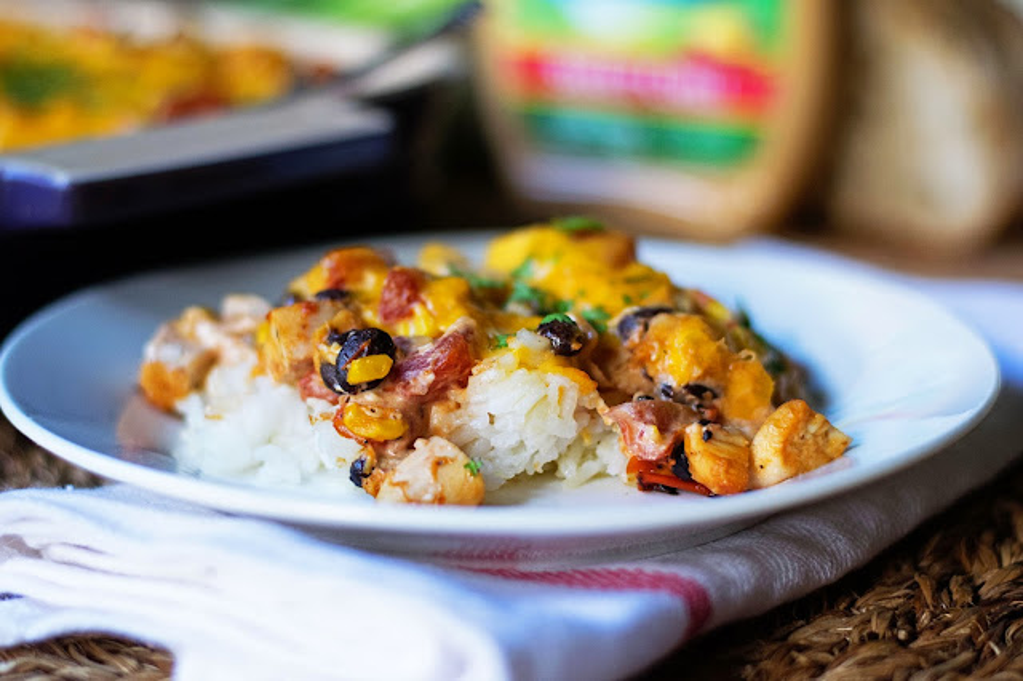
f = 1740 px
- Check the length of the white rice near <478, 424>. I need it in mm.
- ~105 millimeters
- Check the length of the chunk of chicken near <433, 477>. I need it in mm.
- ~23 millimeters
